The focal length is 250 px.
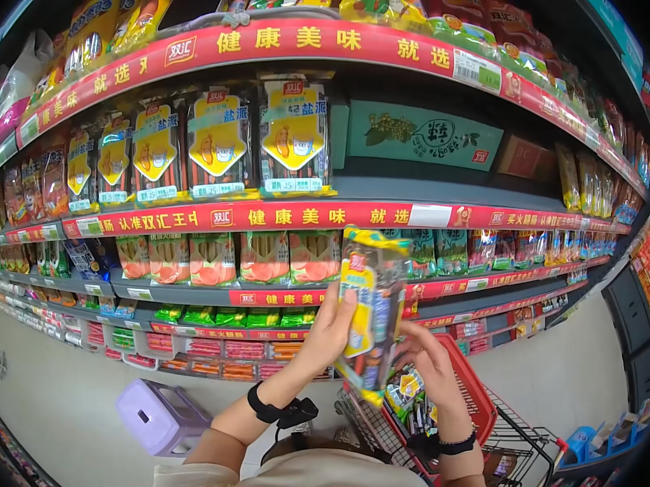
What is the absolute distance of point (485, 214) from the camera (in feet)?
1.31

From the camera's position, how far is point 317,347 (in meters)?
0.28

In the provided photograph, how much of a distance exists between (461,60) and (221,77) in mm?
335

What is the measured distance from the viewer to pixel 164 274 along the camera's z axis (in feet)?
1.64

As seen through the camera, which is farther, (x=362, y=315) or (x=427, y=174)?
(x=427, y=174)

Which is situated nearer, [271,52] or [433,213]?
[271,52]

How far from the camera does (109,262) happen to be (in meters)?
0.51

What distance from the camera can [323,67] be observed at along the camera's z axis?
29.9 cm

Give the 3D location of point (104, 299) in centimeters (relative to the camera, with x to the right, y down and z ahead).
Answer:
(-80.2, 20.8, 62.8)

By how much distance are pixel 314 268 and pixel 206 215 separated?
265 mm

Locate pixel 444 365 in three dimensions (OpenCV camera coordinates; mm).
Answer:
(155, 156, 268)

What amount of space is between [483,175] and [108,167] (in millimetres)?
799

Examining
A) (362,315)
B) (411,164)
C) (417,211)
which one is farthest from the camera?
(411,164)

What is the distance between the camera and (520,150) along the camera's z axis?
1.491ft

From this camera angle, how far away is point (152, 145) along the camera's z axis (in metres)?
0.30

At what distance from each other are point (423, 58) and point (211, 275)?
1.788 ft

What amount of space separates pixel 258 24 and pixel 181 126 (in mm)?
223

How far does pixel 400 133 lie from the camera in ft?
1.42

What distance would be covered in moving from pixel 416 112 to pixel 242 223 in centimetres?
37.4

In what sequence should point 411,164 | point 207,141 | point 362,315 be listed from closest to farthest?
point 362,315 < point 207,141 < point 411,164

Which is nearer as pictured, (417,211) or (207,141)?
(207,141)

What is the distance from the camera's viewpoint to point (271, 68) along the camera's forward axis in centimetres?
28.9

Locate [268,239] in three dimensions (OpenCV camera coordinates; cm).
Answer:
(-12.4, -1.0, 54.0)
